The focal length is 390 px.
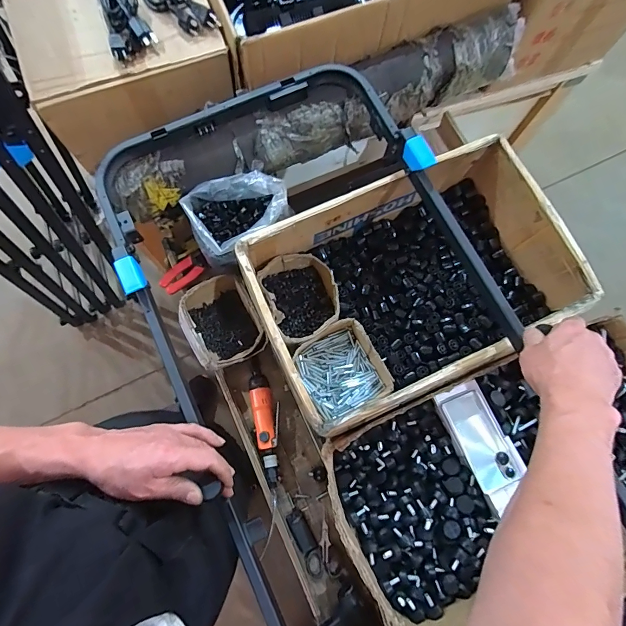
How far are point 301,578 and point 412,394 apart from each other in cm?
42.0

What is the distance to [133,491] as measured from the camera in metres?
0.414

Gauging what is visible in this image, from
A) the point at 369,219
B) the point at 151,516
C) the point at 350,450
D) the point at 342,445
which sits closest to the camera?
the point at 151,516

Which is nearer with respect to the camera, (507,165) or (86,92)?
(86,92)

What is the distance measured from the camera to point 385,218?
0.812 m

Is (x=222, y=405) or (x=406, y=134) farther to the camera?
(x=222, y=405)

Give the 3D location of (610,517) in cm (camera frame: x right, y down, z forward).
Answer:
(22.5, 15.5, 29.5)

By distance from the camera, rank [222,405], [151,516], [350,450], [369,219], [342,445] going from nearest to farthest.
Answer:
[151,516], [342,445], [350,450], [369,219], [222,405]

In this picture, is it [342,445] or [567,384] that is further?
[342,445]

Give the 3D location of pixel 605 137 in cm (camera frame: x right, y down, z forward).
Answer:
(129.0, -77.2, 175.8)

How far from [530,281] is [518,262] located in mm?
44

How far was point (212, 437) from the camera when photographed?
0.511 metres

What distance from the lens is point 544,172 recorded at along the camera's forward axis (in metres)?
1.720

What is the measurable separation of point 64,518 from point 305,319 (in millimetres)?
488

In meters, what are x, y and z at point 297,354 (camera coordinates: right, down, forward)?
(-0.029, 0.077, 0.702)

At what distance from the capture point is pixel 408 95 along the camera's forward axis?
0.733m

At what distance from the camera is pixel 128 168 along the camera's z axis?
2.165 feet

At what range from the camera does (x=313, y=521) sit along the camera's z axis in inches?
28.99

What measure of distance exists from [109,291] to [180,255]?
0.682 meters

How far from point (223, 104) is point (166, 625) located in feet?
2.323

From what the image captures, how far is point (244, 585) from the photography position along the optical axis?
1260 millimetres

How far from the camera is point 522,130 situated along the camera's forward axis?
46.31 inches

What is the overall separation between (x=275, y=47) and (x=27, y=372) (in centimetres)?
142.8
